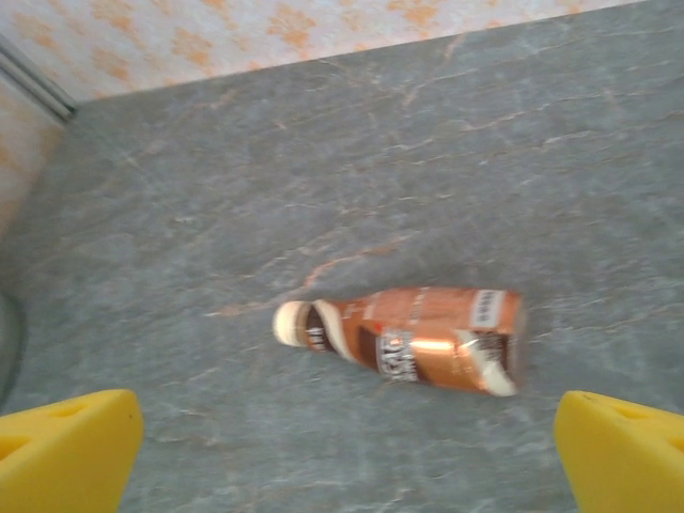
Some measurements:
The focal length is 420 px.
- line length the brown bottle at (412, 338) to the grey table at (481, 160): 18cm
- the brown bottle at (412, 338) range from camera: 23cm
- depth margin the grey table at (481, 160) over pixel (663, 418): 27cm
